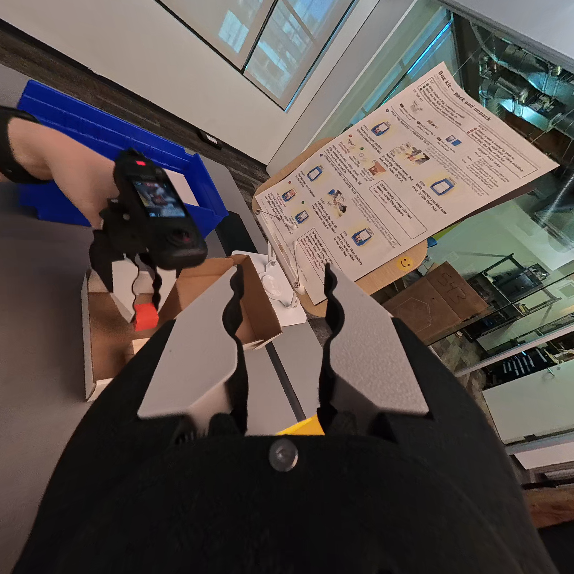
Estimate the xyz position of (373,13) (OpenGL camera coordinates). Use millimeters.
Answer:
(937, 2958, -2608)

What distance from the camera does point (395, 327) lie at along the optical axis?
0.088 meters

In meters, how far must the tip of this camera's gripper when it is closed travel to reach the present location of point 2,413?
0.310

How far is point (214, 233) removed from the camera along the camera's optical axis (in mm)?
612

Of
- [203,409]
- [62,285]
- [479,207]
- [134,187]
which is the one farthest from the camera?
[479,207]

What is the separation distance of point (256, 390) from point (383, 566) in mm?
412

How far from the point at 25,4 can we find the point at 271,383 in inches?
120.44

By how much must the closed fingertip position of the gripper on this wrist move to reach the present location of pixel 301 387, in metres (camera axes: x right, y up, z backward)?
(0.032, -0.218, -0.337)

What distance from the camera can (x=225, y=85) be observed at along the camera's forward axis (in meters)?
2.600

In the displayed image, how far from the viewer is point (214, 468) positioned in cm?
4.8

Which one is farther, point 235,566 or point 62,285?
point 62,285

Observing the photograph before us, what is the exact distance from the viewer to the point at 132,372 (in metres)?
0.072

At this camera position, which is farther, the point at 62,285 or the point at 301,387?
the point at 301,387

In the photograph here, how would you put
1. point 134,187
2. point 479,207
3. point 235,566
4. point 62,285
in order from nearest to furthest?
point 235,566
point 134,187
point 62,285
point 479,207

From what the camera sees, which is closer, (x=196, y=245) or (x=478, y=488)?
(x=478, y=488)

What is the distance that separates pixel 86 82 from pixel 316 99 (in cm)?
241.3

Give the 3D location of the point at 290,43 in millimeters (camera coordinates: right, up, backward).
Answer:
(37, 2631, -2602)

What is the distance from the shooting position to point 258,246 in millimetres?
712

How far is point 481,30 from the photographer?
103.72 inches

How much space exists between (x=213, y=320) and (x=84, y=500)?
5.5 centimetres

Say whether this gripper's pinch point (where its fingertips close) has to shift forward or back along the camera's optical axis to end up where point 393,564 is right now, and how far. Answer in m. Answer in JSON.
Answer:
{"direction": "back", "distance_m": 0.116}

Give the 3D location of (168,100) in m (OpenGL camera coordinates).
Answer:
(-1.219, 1.922, -2.484)

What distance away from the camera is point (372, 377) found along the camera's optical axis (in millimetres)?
70

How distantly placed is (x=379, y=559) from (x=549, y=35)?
10.902 feet

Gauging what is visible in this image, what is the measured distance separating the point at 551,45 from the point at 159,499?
3.290 metres

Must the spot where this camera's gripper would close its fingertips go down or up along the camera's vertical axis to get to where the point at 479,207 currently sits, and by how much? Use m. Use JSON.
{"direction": "up", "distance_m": 0.109}

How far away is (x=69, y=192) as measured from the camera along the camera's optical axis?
0.240m
